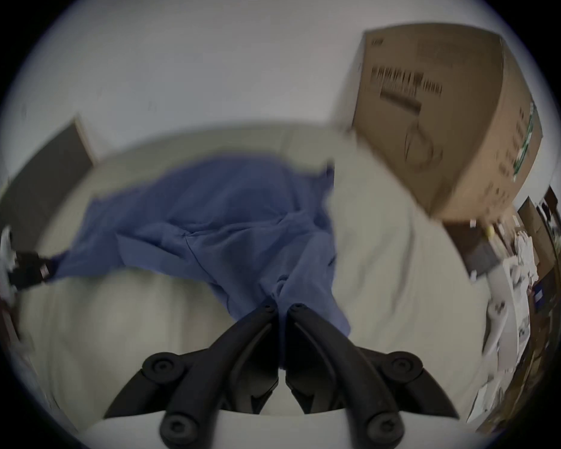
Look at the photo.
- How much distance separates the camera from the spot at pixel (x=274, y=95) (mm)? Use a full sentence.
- The spot at pixel (x=274, y=95) has a depth from the camera of 564 mm.
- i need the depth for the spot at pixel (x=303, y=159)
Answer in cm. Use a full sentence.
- In this image, the depth of the spot at pixel (x=303, y=159) is roughly 38.8 cm.
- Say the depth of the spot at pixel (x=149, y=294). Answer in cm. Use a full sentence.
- In this image, the depth of the spot at pixel (x=149, y=294) is roughly 17.2 cm.
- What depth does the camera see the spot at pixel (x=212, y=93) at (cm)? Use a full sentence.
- From the viewpoint of this photo, the spot at pixel (x=212, y=93) is 52.6 cm away.
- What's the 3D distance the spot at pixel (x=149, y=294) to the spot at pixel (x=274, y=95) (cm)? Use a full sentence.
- As the crow flies, the spot at pixel (x=149, y=294) to the spot at pixel (x=274, y=95) is 74.5 cm.
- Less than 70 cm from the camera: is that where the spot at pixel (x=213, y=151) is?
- Yes.
